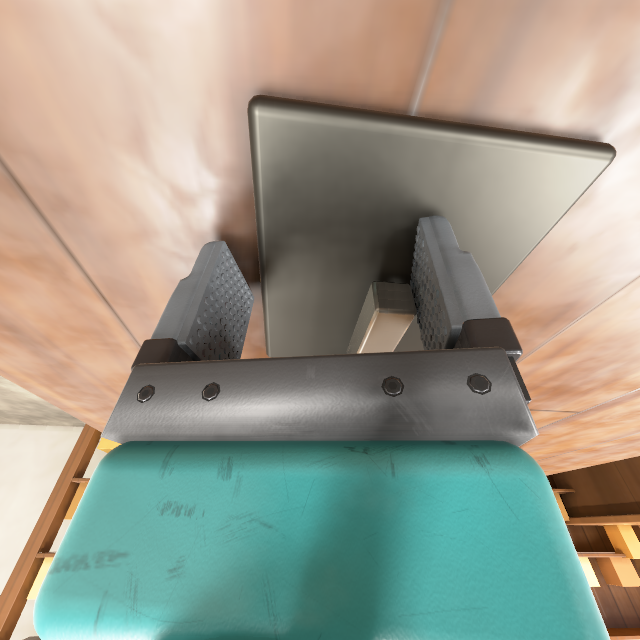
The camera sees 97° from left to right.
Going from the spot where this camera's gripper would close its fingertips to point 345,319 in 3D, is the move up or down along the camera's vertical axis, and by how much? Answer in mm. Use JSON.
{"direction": "down", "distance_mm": 25}

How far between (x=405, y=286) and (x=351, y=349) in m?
0.049

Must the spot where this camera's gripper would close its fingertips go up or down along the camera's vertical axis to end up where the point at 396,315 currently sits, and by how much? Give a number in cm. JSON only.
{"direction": "down", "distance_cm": 2.4}

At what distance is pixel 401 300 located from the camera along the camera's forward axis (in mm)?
119

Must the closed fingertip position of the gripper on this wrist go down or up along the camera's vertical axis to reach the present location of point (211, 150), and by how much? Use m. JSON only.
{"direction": "up", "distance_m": 0.033}

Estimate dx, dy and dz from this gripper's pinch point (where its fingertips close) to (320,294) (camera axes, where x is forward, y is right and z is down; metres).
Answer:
(0.015, -0.001, 0.013)

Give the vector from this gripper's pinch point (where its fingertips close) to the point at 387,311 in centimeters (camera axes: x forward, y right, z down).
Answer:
(-1.4, 2.6, 2.2)

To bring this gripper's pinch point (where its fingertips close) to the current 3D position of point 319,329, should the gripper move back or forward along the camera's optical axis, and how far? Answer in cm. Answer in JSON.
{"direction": "forward", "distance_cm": 3.9}

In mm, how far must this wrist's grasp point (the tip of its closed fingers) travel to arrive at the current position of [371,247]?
23

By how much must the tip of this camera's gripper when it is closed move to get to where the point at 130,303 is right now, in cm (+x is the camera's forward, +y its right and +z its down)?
(3.4, -11.1, 1.6)

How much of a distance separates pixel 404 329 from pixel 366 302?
21 millimetres

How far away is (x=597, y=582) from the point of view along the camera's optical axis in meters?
2.210

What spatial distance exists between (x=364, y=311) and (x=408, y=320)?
0.022m

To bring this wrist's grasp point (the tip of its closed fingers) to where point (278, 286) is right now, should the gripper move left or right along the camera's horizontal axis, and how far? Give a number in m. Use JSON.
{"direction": "left", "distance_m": 0.022}

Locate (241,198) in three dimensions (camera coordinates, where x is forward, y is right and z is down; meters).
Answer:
(0.111, -0.031, -0.048)

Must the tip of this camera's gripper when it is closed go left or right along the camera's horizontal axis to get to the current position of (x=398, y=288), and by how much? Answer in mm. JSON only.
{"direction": "right", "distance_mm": 32}

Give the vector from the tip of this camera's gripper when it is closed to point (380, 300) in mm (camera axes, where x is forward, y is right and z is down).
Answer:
(-12, 23, 18)

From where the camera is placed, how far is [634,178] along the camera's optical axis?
10.4 centimetres

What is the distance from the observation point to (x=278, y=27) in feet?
0.240

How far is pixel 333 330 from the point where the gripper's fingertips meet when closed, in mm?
52
